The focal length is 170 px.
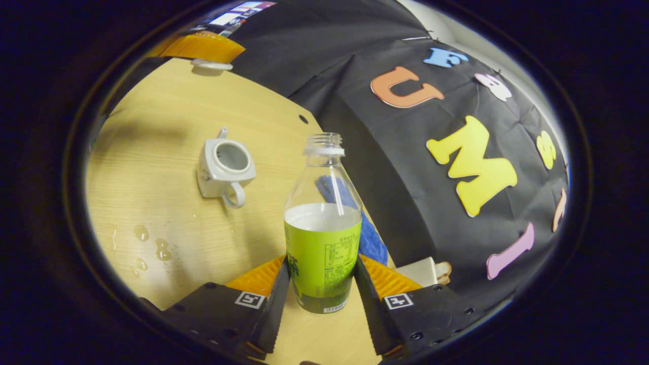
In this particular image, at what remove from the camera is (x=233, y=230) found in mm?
186

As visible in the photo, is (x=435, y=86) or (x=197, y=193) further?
(x=435, y=86)

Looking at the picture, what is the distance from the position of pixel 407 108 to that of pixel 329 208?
74.1cm

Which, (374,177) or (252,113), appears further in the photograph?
(374,177)

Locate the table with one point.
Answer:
[152, 152]

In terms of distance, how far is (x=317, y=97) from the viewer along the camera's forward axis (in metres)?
0.845

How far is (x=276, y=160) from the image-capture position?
1.184 feet

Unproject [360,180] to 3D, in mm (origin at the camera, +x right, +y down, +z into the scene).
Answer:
(140, -31, 649)

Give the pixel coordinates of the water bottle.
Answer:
(323,238)

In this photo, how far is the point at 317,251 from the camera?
9.6 centimetres

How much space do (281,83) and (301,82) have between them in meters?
0.152

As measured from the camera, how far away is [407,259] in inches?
19.72

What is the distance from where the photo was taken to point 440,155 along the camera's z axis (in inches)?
19.66

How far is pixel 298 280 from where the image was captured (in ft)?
0.357

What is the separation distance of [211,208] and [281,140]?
322mm

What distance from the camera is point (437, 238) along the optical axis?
45.4cm

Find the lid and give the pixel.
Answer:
[211, 64]

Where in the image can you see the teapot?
(222, 170)

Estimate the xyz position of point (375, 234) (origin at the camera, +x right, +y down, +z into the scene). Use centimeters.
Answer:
(15.5, 16.7, 46.9)

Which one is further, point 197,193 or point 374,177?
point 374,177

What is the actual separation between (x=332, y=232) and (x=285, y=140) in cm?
42.4
